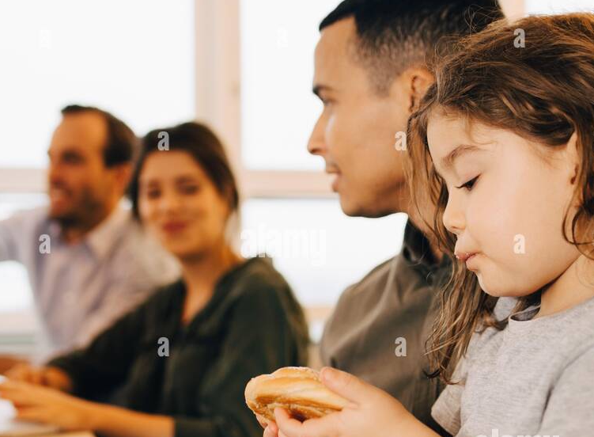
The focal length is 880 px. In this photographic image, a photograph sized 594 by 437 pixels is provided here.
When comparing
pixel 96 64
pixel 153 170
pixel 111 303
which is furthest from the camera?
pixel 96 64

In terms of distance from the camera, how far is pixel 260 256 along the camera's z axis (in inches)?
77.8

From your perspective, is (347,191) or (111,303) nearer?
(347,191)

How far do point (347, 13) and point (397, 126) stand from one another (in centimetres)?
22

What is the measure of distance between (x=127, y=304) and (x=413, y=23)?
4.55 ft

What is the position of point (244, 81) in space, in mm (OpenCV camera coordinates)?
(-213, -545, 3567)

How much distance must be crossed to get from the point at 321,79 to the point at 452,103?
56 cm

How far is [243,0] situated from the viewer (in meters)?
3.57

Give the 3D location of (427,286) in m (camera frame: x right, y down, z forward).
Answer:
(0.19, 0.10, 1.31)

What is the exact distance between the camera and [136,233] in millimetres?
2635

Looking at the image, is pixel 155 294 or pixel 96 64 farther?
pixel 96 64

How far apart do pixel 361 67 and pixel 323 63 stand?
0.26 feet

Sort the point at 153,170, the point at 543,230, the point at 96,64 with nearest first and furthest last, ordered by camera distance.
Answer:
the point at 543,230
the point at 153,170
the point at 96,64

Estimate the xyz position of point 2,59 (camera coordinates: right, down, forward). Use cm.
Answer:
(-113, -61, 340)

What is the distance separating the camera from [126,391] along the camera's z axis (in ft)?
6.76

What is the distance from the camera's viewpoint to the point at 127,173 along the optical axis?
2879 millimetres

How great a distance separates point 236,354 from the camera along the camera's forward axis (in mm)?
1792

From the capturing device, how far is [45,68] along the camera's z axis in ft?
11.2

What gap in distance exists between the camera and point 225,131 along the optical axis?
353 cm

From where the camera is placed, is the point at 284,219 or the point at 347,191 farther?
the point at 284,219

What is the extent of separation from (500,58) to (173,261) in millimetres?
2024

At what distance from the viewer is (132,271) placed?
8.42ft

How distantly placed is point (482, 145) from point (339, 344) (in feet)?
2.13
